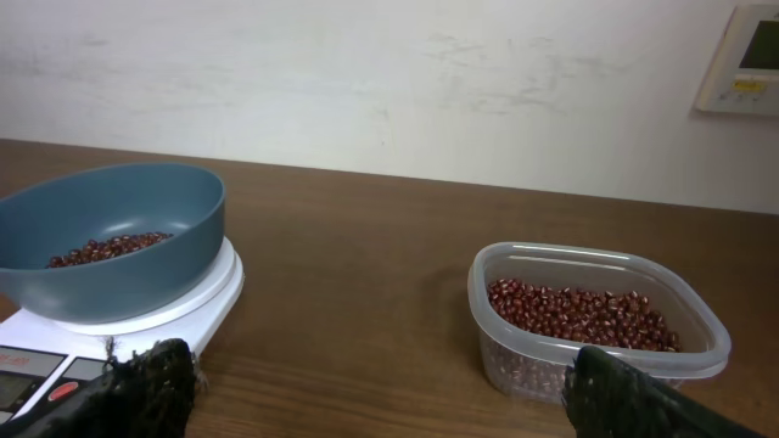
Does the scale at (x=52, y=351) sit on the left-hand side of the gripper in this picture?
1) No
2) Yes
2) Yes
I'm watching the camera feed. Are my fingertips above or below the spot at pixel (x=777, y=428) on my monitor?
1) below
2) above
2) above
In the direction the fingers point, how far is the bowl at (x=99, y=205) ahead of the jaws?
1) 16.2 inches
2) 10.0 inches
2) 10.0 inches
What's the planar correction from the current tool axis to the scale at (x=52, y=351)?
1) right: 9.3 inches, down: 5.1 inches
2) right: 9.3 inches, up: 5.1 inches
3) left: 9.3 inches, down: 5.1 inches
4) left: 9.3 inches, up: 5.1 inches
3) left: 9.3 inches, down: 5.1 inches
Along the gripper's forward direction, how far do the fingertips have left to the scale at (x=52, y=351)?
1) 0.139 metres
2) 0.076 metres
1) 0.139 metres
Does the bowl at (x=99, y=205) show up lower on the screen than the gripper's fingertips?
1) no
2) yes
1) no
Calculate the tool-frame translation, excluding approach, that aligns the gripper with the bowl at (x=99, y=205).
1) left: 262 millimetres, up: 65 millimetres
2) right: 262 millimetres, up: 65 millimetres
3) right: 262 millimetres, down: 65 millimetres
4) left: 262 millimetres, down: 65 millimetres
4) left: 262 millimetres, down: 65 millimetres
